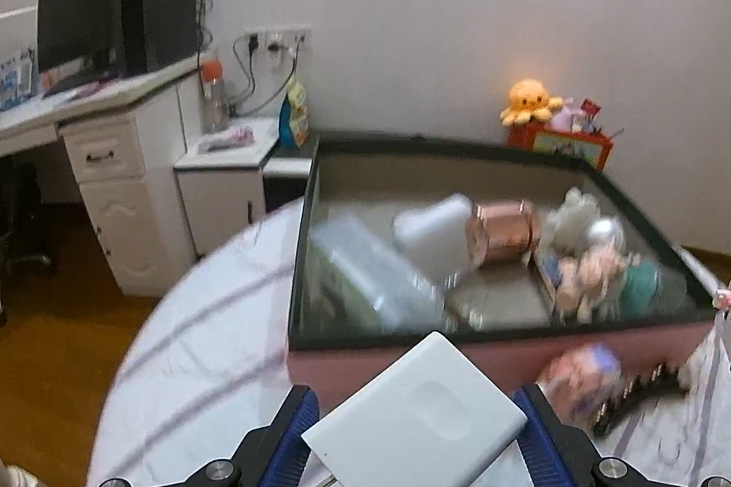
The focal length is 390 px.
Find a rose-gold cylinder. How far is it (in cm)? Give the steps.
Pixel: (503, 229)
Endpoints: (497, 202), (507, 260)
Span in pixels = sqrt((507 - 497)^2 + (260 - 202)^2) = 59 px
True span ≈ 4.4 cm
Depth = focal length * true span / span in pixels = 390 * 4.4 / 59 = 29.1 cm
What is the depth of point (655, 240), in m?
0.279
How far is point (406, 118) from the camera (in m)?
1.309
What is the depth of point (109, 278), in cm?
120.3
